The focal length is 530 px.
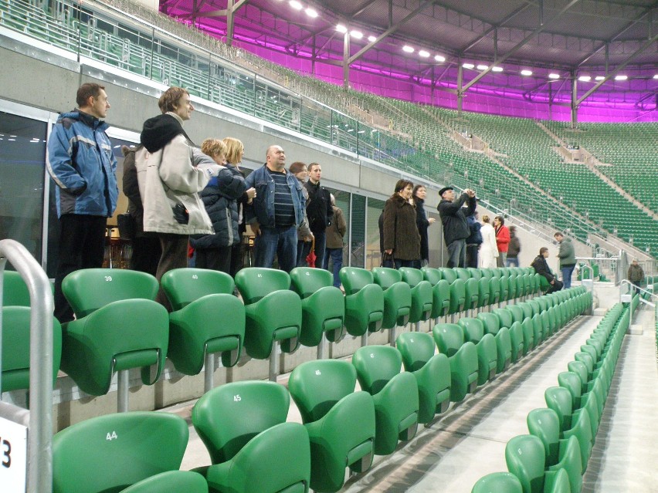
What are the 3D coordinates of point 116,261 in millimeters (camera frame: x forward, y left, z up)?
(4605, 1861, -135)

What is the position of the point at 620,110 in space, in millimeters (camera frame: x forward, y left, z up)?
(29109, -16121, 7516)

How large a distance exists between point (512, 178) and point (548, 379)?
13813 mm

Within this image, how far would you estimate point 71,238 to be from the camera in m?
2.28

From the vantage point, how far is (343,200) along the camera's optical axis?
707 centimetres

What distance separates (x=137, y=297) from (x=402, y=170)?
24.8 ft

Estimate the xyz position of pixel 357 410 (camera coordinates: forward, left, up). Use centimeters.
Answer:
(154, -8, -48)

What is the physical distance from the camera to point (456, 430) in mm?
2496

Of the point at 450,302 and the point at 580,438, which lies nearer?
the point at 580,438

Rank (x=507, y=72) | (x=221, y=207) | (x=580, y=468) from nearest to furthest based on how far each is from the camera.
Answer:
(x=580, y=468) < (x=221, y=207) < (x=507, y=72)

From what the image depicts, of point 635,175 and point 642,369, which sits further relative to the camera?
point 635,175

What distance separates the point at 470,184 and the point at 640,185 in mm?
8974

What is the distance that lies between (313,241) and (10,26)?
247 cm

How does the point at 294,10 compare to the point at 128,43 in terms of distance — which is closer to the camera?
the point at 128,43

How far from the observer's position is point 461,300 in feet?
14.1

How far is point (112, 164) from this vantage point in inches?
102

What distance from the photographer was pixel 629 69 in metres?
26.3

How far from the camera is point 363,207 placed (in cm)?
756

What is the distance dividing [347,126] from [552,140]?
18968mm

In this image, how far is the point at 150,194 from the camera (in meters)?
2.41

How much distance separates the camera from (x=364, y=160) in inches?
302

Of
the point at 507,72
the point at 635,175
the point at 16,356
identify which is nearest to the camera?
the point at 16,356

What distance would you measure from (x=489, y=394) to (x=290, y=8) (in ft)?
64.4
